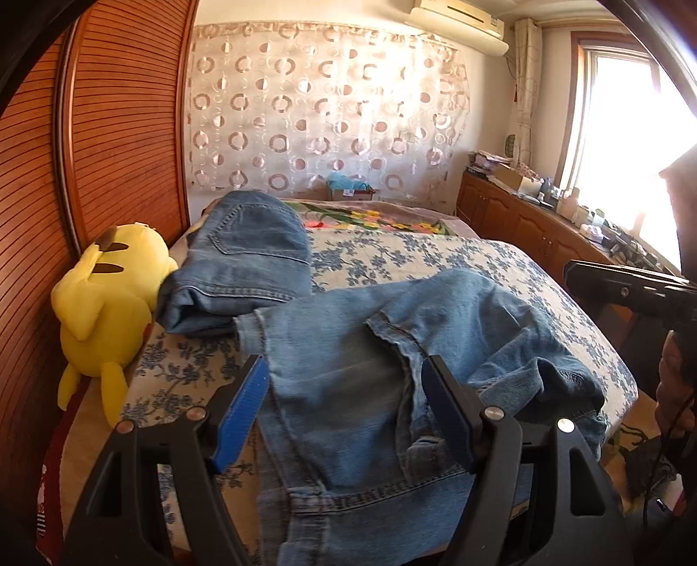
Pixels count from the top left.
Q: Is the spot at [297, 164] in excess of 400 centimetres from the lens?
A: no
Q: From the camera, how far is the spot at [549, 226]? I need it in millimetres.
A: about 1250 millimetres
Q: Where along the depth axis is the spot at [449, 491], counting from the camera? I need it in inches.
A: about 4.6 inches
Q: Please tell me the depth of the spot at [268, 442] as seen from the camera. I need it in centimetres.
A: about 14.7 centimetres
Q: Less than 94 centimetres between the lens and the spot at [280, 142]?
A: no
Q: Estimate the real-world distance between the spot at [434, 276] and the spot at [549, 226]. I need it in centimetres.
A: about 152.1 centimetres
